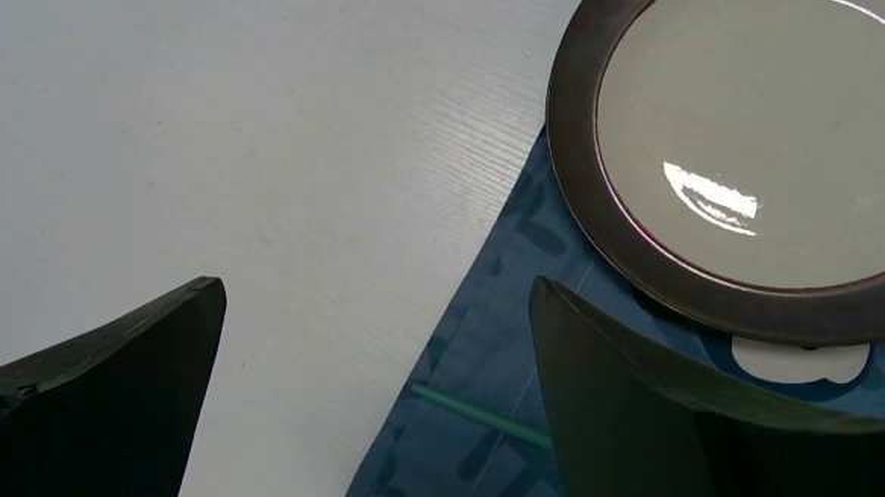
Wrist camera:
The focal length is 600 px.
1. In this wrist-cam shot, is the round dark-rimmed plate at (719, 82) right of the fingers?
Yes.
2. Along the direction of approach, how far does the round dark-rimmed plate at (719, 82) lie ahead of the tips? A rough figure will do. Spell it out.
Seventeen centimetres.
